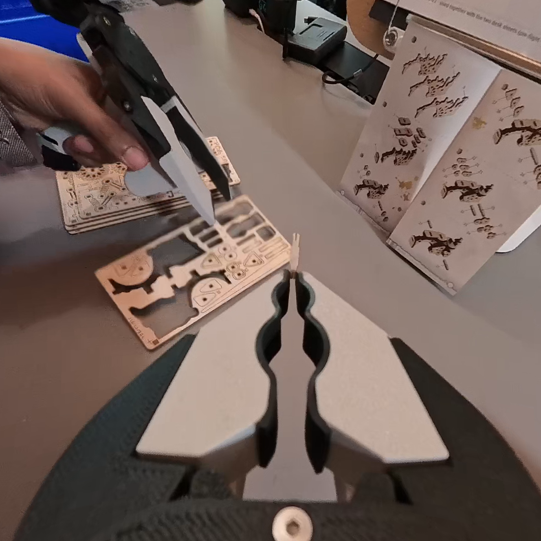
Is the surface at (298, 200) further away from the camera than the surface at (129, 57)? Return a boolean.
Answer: true
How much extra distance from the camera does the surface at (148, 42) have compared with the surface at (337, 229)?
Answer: 0.237 m
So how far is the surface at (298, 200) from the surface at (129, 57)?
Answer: 0.196 m
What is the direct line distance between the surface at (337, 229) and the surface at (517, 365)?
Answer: 0.214 m
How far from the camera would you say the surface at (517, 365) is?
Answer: 0.266 m
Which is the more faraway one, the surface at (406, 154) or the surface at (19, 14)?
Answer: the surface at (19, 14)
